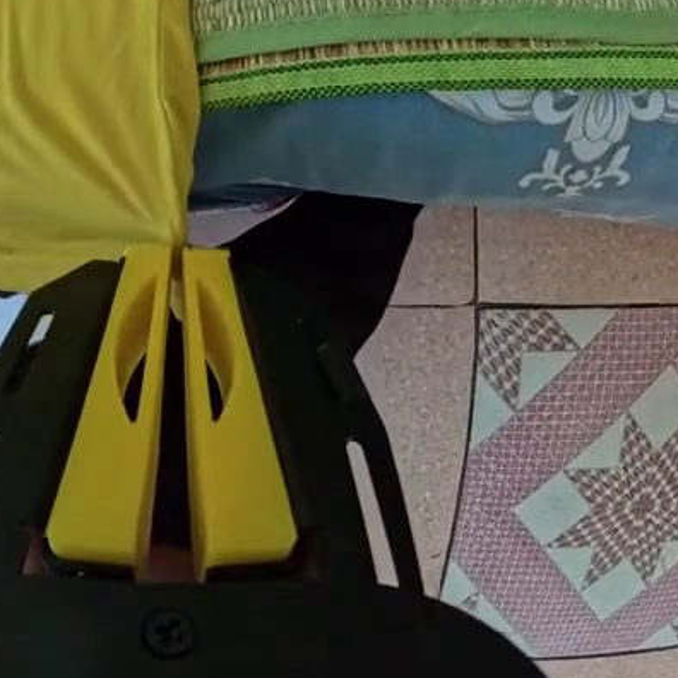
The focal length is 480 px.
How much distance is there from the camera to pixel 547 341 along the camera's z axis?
75.3 centimetres

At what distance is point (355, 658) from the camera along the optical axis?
0.172 feet

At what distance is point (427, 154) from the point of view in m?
0.22

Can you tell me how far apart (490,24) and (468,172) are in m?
0.07

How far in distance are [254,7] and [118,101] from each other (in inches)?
3.09

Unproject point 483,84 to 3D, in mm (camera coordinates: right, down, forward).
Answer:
(64, -97, 177)

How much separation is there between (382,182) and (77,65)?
0.17 m

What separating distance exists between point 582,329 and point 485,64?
2.158ft

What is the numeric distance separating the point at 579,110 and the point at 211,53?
0.542 ft

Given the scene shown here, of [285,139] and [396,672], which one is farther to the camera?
[285,139]

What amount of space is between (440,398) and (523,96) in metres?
0.65

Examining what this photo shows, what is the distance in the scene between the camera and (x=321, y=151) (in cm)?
22.5

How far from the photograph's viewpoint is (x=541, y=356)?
2.489 ft

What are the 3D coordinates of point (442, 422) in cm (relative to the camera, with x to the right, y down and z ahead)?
(17.3, 13.5, 80.3)

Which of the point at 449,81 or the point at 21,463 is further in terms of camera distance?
the point at 449,81

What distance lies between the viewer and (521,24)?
168mm

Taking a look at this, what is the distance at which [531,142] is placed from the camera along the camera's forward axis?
206 millimetres

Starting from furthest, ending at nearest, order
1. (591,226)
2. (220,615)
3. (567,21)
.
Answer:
(591,226), (567,21), (220,615)

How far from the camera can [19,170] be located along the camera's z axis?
208 millimetres

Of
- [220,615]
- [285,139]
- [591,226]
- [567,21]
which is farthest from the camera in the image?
[591,226]

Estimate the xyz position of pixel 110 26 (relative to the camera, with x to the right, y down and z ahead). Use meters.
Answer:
(-0.106, -0.158, 0.188)

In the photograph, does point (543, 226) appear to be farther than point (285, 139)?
Yes

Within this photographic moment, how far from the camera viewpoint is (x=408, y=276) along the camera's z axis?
0.78 metres
